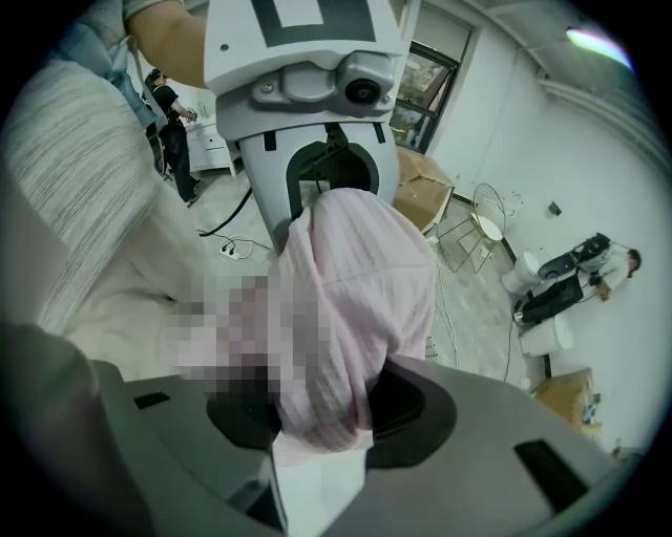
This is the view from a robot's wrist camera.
camera range to the spot at pixel x=235, y=277	41 in
the spot at pixel x=228, y=260 range from camera	44 in
the spot at pixel x=453, y=358 camera distance	36 in
depth reading for the spot at pixel x=236, y=200	60 in
straight-line distance the spot at pixel x=453, y=358 to the spot at pixel x=397, y=207	47 in
